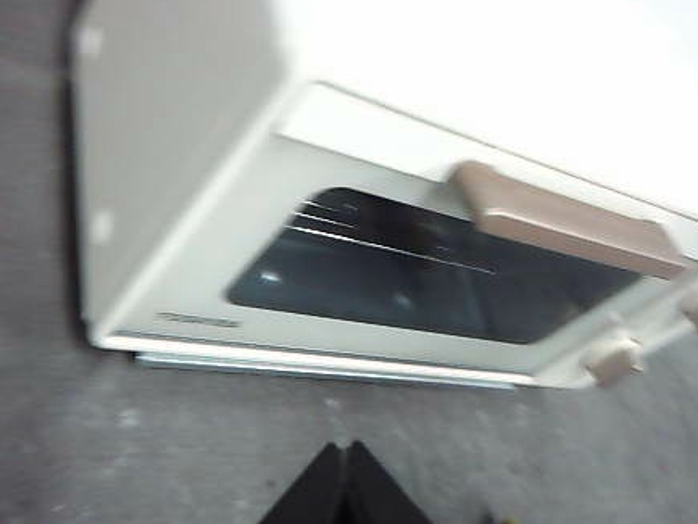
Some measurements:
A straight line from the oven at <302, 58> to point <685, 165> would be 231 mm long.
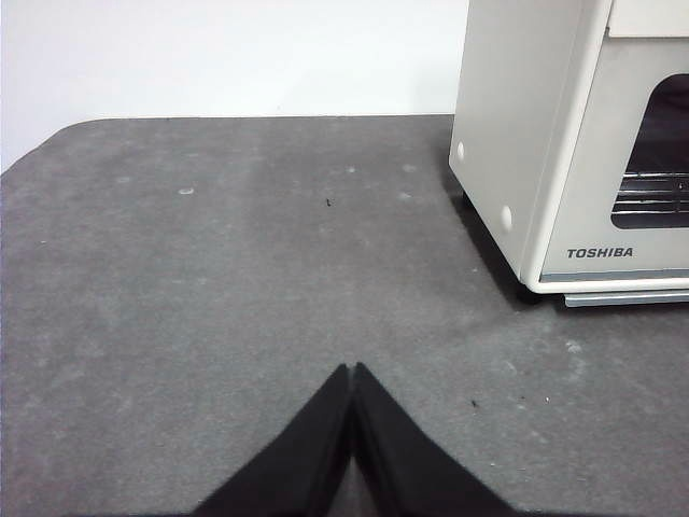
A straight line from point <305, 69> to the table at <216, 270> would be 412 mm long.
